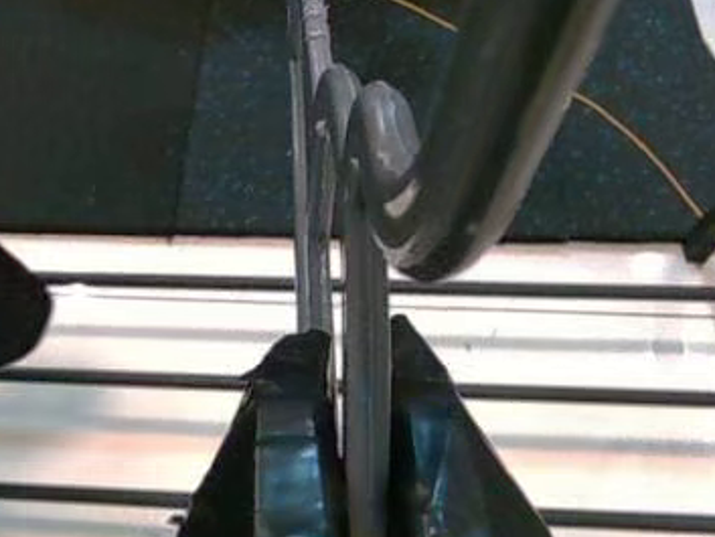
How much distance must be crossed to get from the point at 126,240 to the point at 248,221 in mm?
148

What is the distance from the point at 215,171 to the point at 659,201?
1.745ft

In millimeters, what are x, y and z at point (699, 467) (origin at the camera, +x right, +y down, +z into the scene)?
(338, 198, 866)

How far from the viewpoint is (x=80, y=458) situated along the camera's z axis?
81.9 centimetres

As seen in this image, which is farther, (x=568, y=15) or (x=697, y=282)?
(x=697, y=282)

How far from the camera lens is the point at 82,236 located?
95.5 centimetres

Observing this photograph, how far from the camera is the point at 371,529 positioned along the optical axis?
0.074 metres

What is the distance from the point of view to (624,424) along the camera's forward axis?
0.885 metres

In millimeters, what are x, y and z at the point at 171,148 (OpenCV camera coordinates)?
(-239, -154, 1027)

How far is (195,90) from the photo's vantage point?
3.551 feet

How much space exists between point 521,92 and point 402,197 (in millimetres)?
12

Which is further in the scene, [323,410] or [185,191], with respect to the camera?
[185,191]

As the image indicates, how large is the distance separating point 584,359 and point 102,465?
521mm

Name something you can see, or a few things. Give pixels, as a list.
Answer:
- hanger [357,179]

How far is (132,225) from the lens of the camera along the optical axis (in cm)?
96.3

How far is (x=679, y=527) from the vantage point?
727 millimetres

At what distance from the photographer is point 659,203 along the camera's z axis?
1.011 m
